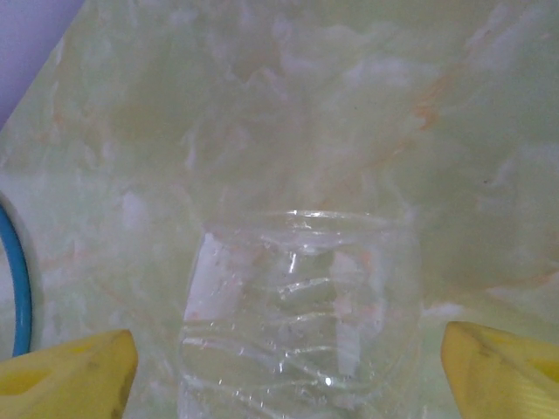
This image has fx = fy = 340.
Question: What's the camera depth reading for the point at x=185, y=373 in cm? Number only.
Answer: 16.8

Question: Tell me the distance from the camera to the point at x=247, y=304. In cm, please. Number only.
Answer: 14.7

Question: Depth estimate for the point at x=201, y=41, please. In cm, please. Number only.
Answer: 14.9

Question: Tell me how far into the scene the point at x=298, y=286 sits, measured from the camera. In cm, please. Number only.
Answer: 13.4

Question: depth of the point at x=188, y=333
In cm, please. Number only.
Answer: 16.5

